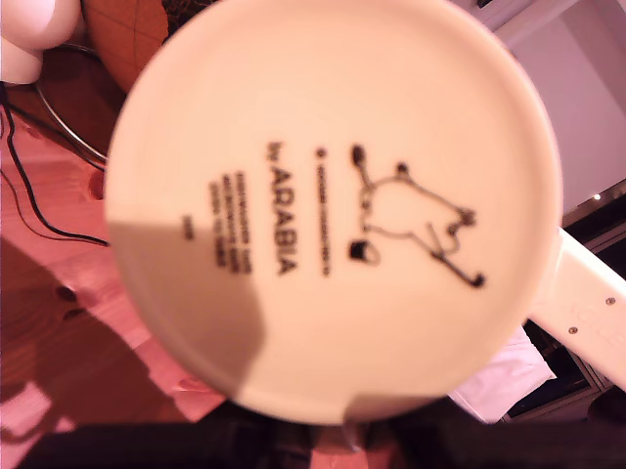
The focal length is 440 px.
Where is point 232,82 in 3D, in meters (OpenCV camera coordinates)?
(-0.015, -0.026, 0.071)

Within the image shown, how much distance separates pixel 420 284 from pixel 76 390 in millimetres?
323

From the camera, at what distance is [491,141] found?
0.07 m

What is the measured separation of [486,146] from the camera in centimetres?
7.2

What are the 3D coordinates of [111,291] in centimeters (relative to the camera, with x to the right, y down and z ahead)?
(-18.4, 4.2, 38.6)

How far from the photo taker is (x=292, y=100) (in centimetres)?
7.2

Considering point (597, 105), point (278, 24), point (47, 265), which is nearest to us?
point (278, 24)

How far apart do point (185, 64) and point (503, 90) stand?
51 mm

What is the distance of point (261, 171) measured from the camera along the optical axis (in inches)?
2.85

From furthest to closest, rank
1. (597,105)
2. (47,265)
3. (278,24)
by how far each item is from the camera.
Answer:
(597,105) → (47,265) → (278,24)

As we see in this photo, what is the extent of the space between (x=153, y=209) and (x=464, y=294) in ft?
0.17

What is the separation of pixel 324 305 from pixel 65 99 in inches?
19.91

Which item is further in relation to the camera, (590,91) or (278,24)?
(590,91)

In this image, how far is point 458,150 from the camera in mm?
72

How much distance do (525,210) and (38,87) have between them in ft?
1.66

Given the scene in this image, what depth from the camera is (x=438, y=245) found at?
0.07m

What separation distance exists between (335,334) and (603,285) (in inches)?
10.86

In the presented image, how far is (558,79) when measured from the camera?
3.16 meters

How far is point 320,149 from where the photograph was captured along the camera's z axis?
7.2 cm

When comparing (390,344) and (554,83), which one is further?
(554,83)

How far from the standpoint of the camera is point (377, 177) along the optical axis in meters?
0.07

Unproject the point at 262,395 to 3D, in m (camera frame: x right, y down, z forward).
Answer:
(-0.010, 0.025, 0.072)

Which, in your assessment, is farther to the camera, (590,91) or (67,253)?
(590,91)
